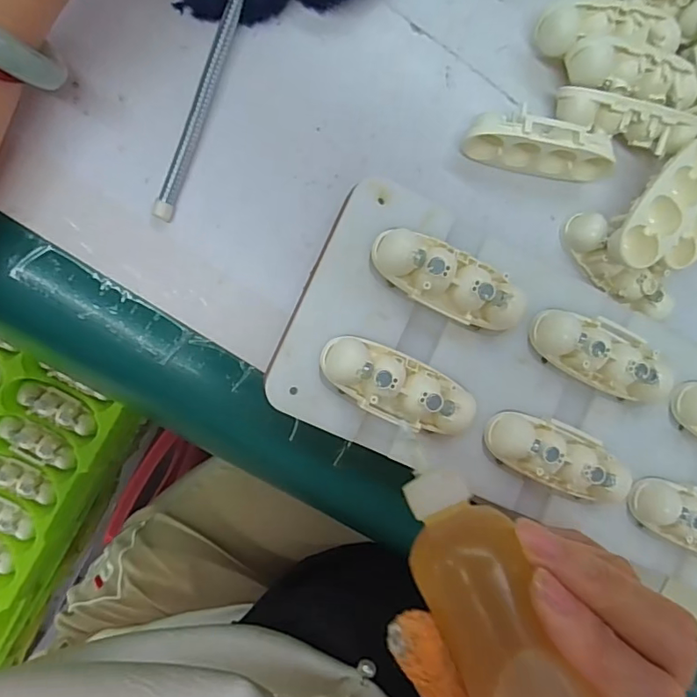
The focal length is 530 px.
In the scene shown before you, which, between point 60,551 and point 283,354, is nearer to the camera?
point 283,354

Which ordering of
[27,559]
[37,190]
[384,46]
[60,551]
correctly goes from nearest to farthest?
[37,190] < [384,46] < [27,559] < [60,551]

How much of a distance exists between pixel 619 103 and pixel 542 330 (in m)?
0.097

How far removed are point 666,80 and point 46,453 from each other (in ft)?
1.484

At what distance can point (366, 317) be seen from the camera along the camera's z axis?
0.681 ft

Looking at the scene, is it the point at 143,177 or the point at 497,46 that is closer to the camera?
the point at 143,177

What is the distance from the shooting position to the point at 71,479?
397 mm

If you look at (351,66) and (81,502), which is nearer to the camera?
(351,66)

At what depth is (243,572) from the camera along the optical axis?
36.1 centimetres

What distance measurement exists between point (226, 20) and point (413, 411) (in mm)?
164

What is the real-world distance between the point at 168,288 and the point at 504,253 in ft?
0.468

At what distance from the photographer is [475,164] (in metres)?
0.234

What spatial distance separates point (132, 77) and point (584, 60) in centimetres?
17.9

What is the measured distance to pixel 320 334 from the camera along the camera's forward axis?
20.5 centimetres

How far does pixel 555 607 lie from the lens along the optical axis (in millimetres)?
145

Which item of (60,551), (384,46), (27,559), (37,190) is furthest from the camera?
(60,551)

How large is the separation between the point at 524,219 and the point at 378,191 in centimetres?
7.5

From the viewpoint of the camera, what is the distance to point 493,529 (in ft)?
0.529

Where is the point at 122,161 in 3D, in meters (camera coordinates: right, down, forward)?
(-0.088, -0.073, 0.207)

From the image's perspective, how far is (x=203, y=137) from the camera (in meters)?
0.209

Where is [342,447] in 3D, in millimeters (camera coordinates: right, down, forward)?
(-2, 42, 225)

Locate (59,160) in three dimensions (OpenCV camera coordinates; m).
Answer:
(-0.111, -0.072, 0.204)

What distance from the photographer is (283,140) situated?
0.713 ft
